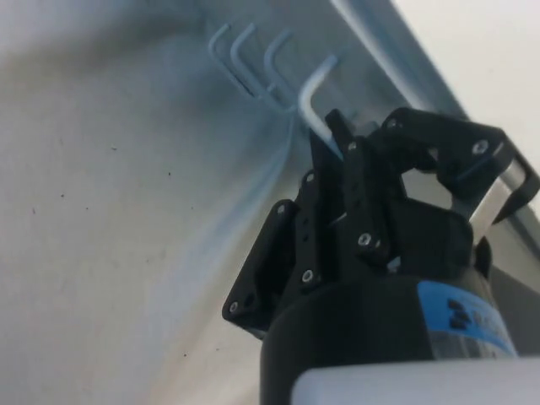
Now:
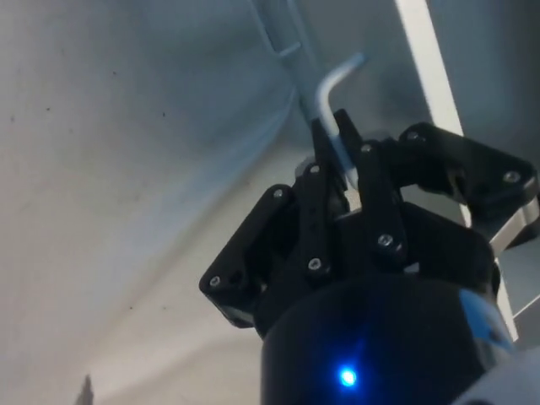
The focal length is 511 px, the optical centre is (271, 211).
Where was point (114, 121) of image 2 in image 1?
[124, 191]
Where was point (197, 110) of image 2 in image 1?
[199, 161]
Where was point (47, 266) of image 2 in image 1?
[97, 331]
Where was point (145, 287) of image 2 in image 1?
[193, 333]
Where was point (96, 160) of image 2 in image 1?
[117, 229]
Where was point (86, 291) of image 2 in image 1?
[138, 346]
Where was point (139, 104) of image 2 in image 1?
[143, 169]
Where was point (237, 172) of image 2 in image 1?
[255, 208]
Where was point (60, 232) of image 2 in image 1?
[101, 299]
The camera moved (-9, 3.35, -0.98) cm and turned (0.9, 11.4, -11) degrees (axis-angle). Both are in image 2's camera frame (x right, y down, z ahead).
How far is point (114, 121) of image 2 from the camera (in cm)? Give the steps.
Match in image 1: (124, 191)
Lens distortion: small
Without the rotation = (124, 191) rotated by (-0.9, -11.4, 11) degrees = (13, 158)
Disparity in x = 13 − 114 = -101 px
Pixels from centre = 13 − 271 = -258 px
Depth = (focal length × move right − pixels from centre × move ahead) / disparity = (511 × (-9) − (-258) × (-0.98)) / (-101) = (-4599 − 252.84) / (-101) = -4851.84 / (-101) = 48.0 cm
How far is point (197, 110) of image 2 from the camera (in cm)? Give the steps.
Match in image 1: (199, 161)
Lens distortion: small
Without the rotation = (199, 161) rotated by (-0.9, -11.4, 11) degrees = (103, 143)
Disparity in x = 103 − 197 = -94 px
Pixels from centre = 103 − 271 = -168 px
Depth = (focal length × move right − pixels from centre × move ahead) / disparity = (511 × (-9) − (-168) × (-0.98)) / (-94) = (-4599 − 164.64) / (-94) = -4763.64 / (-94) = 50.7 cm
